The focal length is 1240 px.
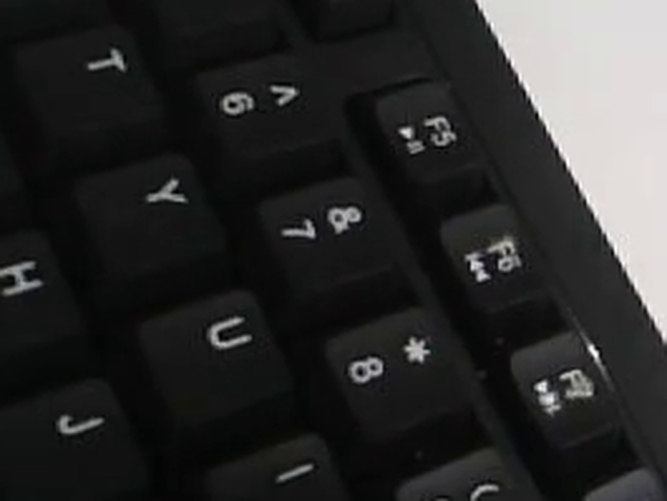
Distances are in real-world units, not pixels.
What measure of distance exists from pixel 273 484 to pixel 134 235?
3.3 centimetres

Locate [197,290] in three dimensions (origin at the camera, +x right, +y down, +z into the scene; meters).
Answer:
(-0.016, 0.005, 0.146)

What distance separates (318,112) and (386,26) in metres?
0.021

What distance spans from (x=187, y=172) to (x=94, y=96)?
0.014m

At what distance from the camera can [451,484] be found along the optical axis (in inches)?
5.45

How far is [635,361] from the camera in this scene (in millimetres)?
154

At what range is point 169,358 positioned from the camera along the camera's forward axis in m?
0.138

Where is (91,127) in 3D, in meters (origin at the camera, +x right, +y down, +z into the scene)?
(-0.028, -0.014, 0.149)

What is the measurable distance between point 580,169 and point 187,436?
8.9cm

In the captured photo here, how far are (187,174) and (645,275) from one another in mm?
78

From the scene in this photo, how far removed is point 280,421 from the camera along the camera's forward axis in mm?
139

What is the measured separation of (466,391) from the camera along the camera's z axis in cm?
14.5

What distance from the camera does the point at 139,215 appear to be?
0.146 meters

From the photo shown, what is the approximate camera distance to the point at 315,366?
142 millimetres

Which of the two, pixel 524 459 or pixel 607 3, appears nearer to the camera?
pixel 524 459

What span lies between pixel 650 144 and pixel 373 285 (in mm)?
74

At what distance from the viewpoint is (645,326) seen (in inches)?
6.20

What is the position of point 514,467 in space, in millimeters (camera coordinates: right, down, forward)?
(21, 25, 144)

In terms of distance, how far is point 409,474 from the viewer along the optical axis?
0.457ft
